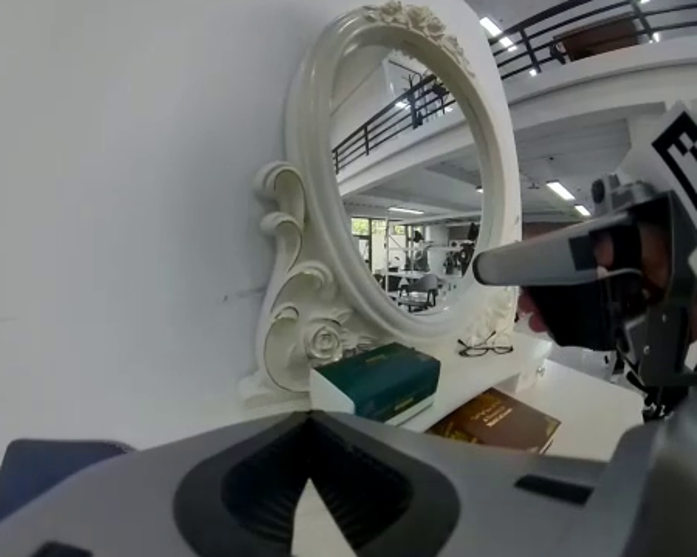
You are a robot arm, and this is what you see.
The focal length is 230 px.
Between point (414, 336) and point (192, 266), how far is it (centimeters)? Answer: 37.0
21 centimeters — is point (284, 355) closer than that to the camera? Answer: no
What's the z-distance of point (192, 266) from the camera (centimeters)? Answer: 25.5
